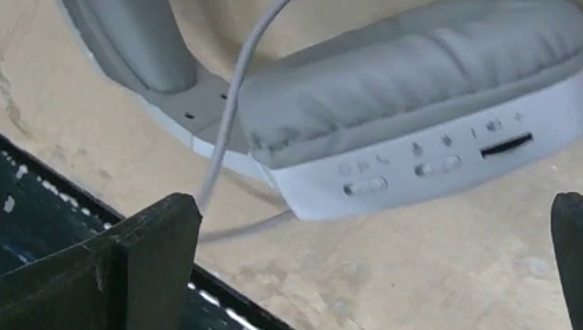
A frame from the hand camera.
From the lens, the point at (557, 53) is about 15 cm away.
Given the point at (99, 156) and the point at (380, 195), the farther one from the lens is the point at (99, 156).
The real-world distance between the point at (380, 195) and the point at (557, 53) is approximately 6 cm.
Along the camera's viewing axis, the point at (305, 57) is 18 cm out.
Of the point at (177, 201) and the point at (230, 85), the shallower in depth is the point at (177, 201).
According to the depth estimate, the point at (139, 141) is 34 cm from the camera.
